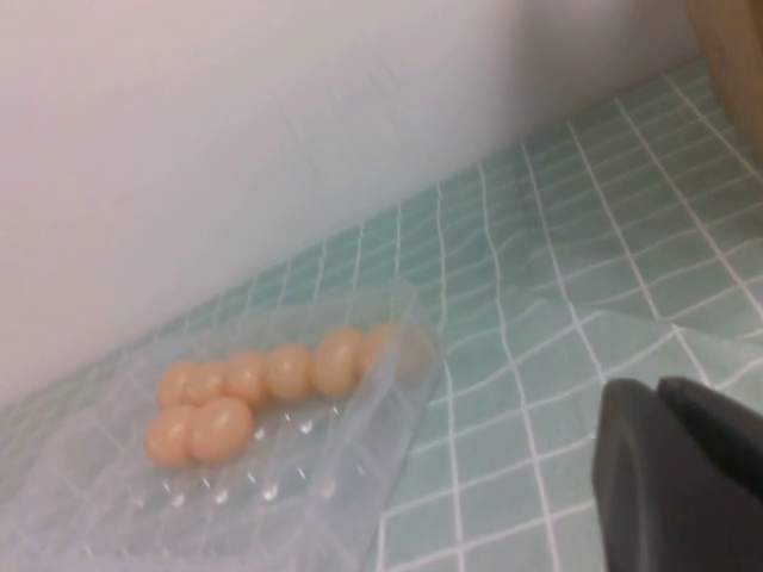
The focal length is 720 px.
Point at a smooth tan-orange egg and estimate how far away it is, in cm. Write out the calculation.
Position in the image: (168, 434)
Opposite edges: (167, 466), (173, 407)
Apparent span = sqrt((173 - 167)^2 + (466 - 407)^2) = 59 px
Real span: about 4.5 cm
Distance from the camera = focal length * real span / apparent span = 720 * 4.5 / 59 = 54.9 cm
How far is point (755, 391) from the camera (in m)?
0.34
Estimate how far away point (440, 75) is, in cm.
70.9
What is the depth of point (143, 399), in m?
0.69
